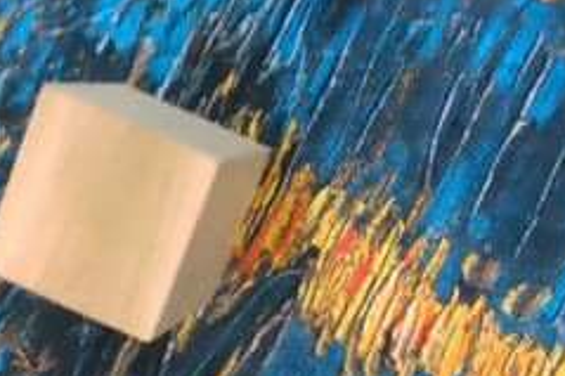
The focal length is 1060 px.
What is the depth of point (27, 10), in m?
0.381
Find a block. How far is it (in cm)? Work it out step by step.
Pixel: (133, 176)
Edge pixels: (14, 164), (229, 250)
Size in pixels = √((229 − 14)² + (250 − 164)²) = 232 px
Physical size ≈ 7.5 cm
Distance from the camera = focal length × physical size ÷ size in pixels = 1060 × 7.5 ÷ 232 = 34.3 cm
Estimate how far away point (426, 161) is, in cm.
36.7
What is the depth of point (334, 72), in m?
0.368
